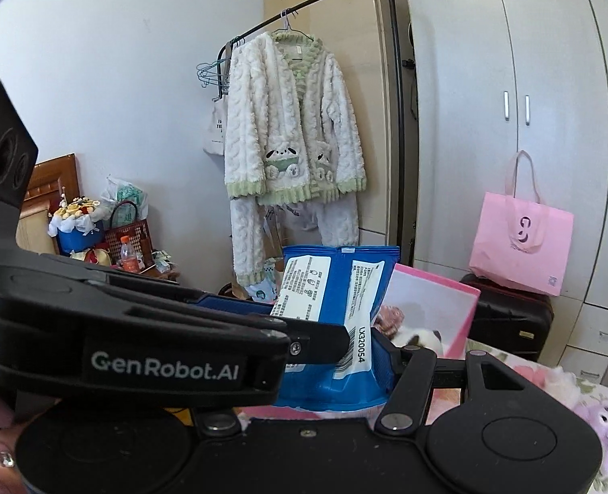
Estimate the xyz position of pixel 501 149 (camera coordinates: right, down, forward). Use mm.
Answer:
(628, -325, 771)

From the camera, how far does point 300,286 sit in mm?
166

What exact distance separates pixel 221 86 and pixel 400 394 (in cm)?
149.0

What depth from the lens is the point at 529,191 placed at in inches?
29.36

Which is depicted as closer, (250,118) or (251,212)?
(250,118)

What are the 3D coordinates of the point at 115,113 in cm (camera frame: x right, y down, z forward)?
(-84.4, -61.5, 105.0)

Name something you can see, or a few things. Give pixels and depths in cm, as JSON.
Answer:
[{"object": "blue wipes pack", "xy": [339, 305], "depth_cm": 15.3}]

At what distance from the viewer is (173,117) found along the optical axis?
4.107 ft

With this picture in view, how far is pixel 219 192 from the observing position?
1.536 meters

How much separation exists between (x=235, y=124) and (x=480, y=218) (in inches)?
32.42

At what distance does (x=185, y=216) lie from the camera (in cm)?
143.4

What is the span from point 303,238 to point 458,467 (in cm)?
156.2

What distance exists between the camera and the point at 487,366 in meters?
0.077

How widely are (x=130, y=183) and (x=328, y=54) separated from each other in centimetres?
101.7

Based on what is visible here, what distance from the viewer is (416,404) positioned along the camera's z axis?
60mm

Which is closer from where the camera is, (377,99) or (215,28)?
(377,99)

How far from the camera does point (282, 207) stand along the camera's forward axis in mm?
1535

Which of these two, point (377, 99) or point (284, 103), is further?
point (377, 99)
